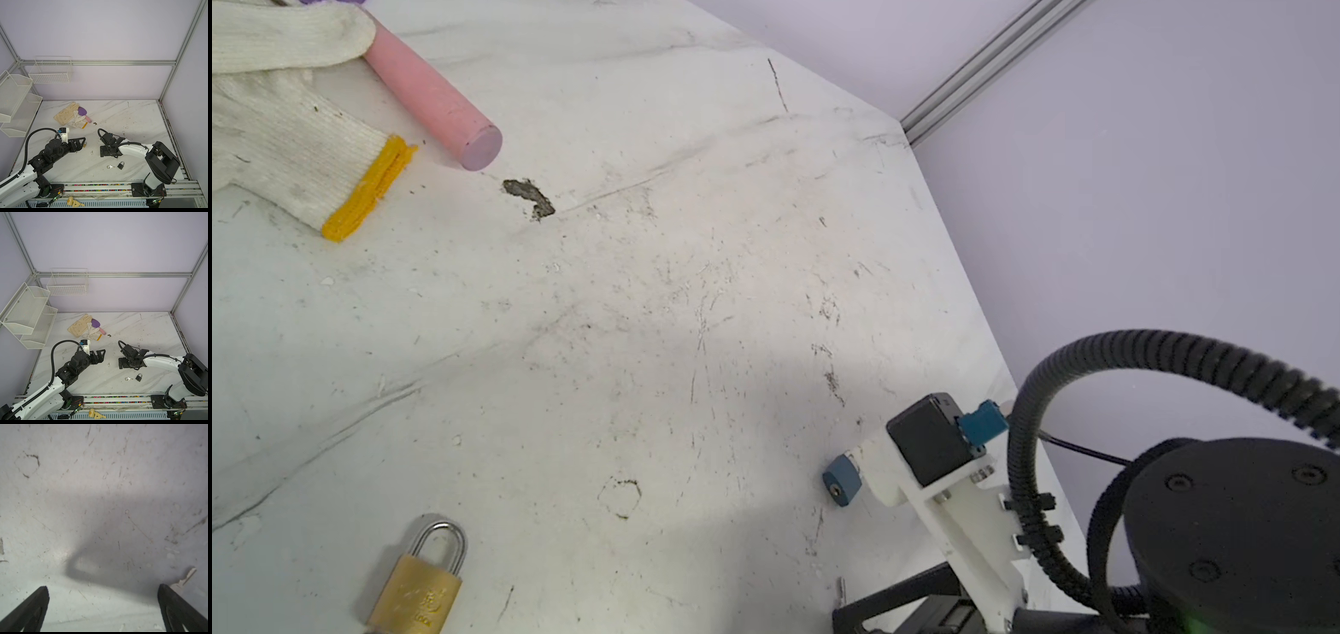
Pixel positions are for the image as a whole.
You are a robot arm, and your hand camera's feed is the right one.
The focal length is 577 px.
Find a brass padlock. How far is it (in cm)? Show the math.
Location: (418, 592)
Edge pixels: (393, 566), (456, 595)
Apparent size = √((456 − 393)² + (595 − 566)²) = 69 px
True size ≈ 2.5 cm
Distance from the camera = focal length × true size ÷ apparent size = 577 × 2.5 ÷ 69 = 20.9 cm
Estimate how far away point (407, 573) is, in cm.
21.2
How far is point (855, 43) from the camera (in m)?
0.697
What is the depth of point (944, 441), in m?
0.243
